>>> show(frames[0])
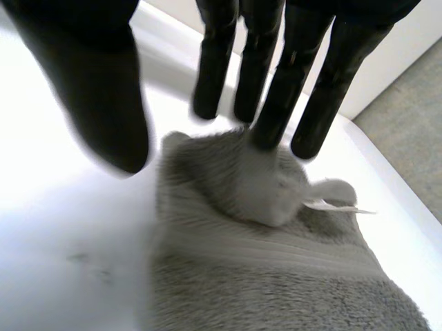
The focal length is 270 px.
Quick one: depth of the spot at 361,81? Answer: approximately 720 millimeters
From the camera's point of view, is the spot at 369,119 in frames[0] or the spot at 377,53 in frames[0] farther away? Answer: the spot at 369,119 in frames[0]
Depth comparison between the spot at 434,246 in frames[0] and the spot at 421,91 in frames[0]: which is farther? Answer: the spot at 421,91 in frames[0]
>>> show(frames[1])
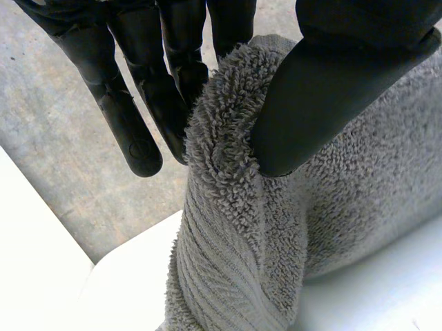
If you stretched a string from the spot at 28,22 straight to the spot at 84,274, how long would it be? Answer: approximately 542 millimeters
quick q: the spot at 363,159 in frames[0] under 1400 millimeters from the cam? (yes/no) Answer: yes
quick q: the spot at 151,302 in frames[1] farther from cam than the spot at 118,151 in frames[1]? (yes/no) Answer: no
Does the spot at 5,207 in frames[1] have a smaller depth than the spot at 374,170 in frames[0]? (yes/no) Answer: yes
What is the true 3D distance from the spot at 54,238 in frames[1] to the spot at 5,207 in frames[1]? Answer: approximately 121 millimeters
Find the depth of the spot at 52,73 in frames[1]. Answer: approximately 574 millimeters
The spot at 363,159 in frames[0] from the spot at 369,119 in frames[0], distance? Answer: approximately 255 millimeters
